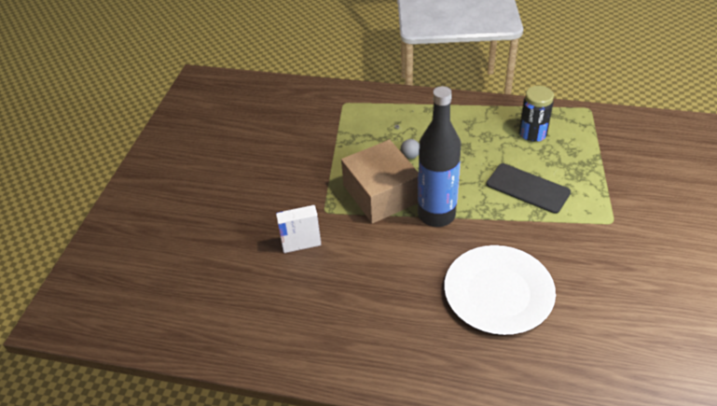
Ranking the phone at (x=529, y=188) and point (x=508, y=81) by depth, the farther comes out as point (x=508, y=81).
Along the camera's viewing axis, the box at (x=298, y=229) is 4.3 ft out.
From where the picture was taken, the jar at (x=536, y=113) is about 4.8 ft away.
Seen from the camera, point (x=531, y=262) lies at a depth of 4.2 ft.
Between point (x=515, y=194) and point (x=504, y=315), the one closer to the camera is point (x=504, y=315).
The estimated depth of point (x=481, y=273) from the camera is 4.2 ft.
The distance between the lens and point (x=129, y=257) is 4.4 ft.
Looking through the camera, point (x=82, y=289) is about 4.3 ft away.
